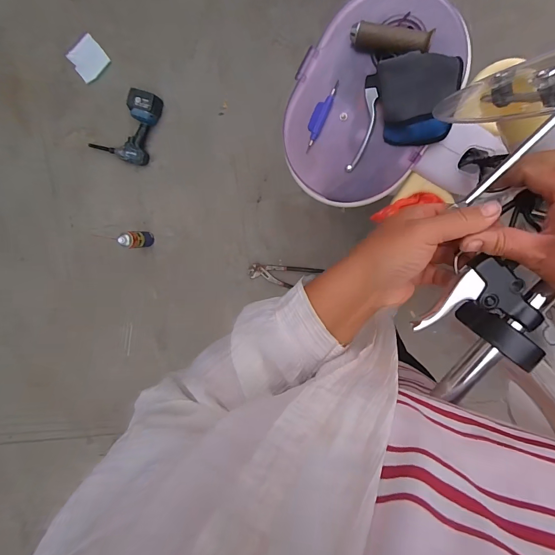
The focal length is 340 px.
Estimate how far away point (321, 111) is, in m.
0.61
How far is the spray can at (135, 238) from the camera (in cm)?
133.9
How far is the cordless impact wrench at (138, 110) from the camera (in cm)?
134.5
